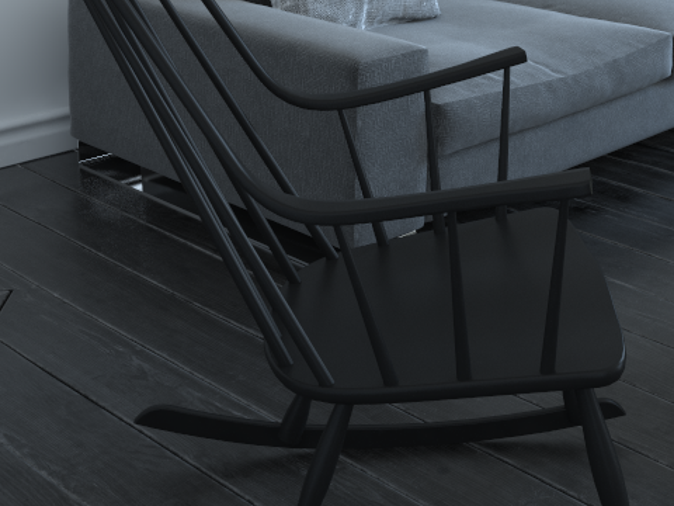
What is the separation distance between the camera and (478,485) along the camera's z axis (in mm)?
1958

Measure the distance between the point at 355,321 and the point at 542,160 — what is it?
1.37 meters

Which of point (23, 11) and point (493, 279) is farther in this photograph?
point (23, 11)

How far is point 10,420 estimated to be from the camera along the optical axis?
213cm

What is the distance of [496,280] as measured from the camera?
1726 millimetres

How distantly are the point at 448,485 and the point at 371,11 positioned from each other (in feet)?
4.65

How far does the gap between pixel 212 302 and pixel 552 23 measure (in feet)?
4.07

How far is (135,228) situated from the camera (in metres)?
2.88

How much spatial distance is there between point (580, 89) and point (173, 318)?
44.0 inches

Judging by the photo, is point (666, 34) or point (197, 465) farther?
point (666, 34)

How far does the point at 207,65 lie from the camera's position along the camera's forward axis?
174cm

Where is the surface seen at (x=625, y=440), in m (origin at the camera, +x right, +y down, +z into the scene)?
(0.47, 0.30, 2.07)

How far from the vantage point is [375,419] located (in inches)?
83.9

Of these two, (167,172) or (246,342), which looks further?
(167,172)

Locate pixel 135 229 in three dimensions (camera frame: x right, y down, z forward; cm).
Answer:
(-45, -6, 287)

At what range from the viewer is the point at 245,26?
2649 mm

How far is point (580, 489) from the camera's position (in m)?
1.95

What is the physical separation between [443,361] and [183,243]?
1.34 m

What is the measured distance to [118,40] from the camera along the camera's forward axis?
56.2 inches

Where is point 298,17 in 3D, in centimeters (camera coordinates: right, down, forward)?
(-9, -52, 272)

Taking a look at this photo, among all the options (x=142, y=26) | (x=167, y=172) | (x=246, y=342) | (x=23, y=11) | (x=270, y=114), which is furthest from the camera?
(x=23, y=11)

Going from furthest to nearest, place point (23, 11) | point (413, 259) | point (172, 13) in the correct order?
point (23, 11), point (413, 259), point (172, 13)

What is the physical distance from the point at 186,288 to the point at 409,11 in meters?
0.98
